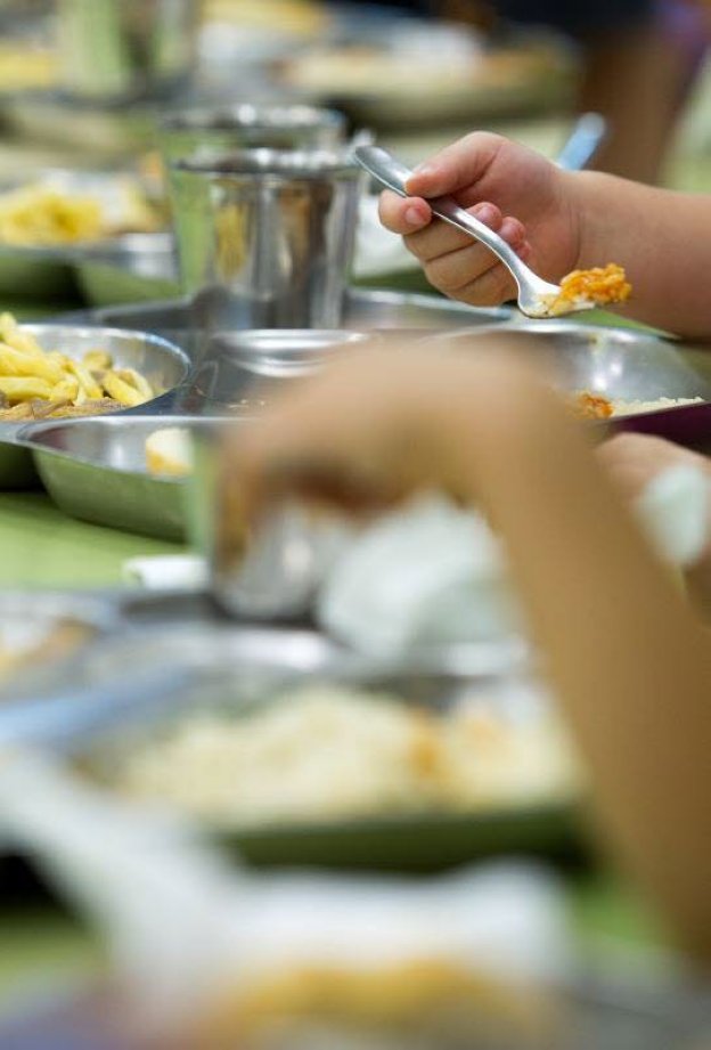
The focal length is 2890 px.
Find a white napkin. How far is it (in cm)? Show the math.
Pixel: (419, 583)
Edge pixels: (317, 603), (504, 567)
Apparent size = sqrt((504 - 317)^2 + (603 - 567)^2) = 190 px
Physical size: about 9.0 cm
Distance from the camera = focal length * physical size / apparent size = 2890 * 9.0 / 190 = 136.9 cm
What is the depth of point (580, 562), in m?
1.189
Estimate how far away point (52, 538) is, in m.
1.701
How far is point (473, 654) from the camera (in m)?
1.335
